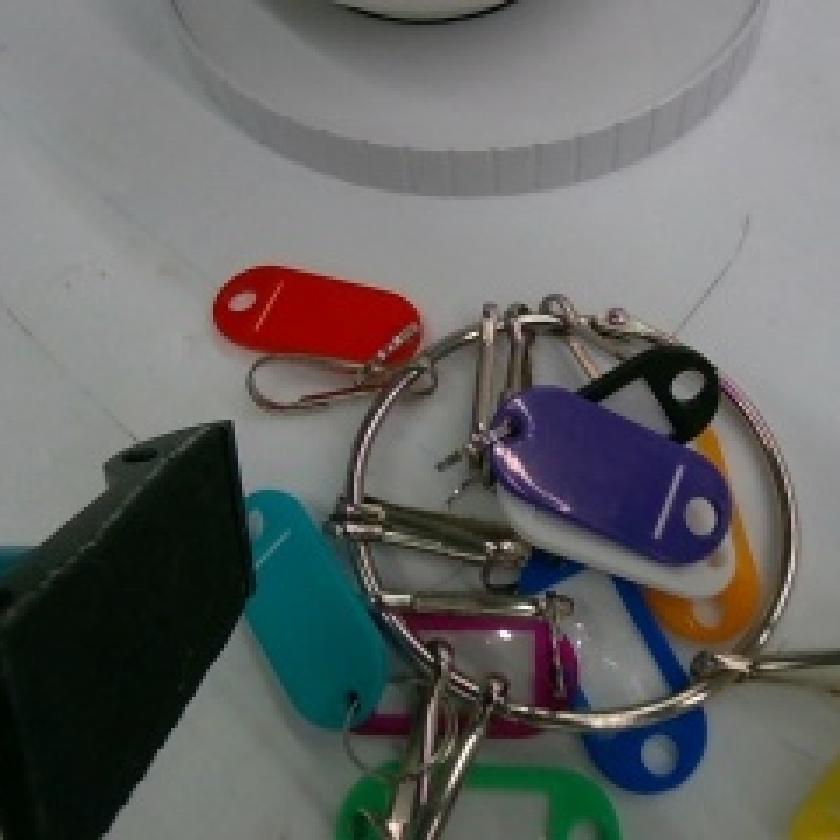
the purple key tag near <589, 467> overall length ... 2 in
